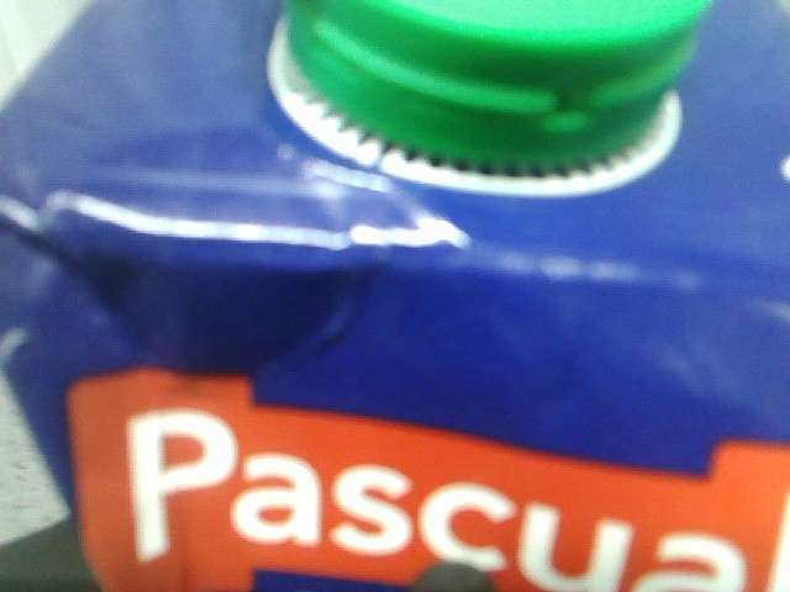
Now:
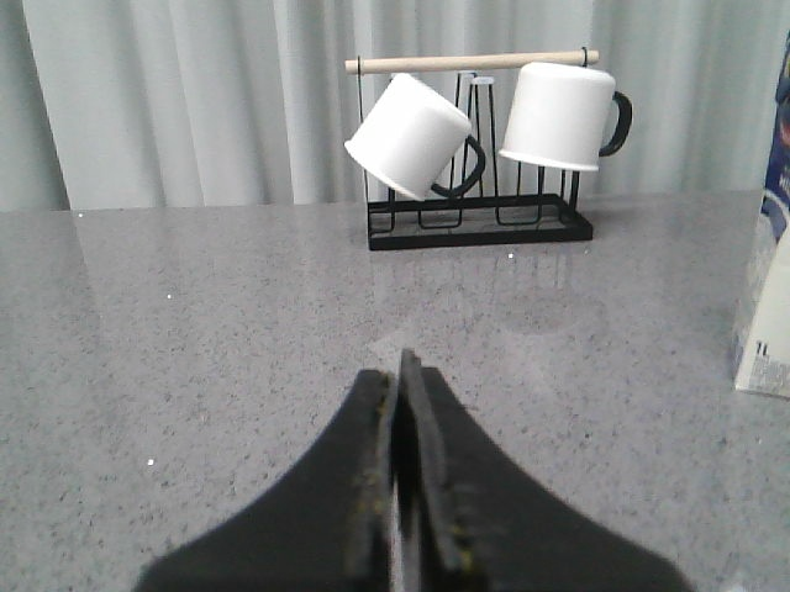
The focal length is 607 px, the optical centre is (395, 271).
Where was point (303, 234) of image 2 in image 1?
hidden
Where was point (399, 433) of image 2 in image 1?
on the gripper
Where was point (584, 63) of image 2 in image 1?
out of view
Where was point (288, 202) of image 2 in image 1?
hidden
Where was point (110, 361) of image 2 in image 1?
out of view
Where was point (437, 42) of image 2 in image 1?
out of view
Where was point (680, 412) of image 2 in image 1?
out of view
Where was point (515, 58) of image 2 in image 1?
out of view
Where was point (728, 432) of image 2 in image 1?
out of view
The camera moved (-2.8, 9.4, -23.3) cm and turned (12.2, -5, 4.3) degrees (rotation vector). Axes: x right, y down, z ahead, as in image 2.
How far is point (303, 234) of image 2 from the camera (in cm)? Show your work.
In image 1: hidden, so can't triangulate
Depth by eye ~ 66.3 cm
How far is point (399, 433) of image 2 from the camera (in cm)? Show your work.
In image 1: it moves with the camera, so can't triangulate
Depth by eye ~ 10.9 cm
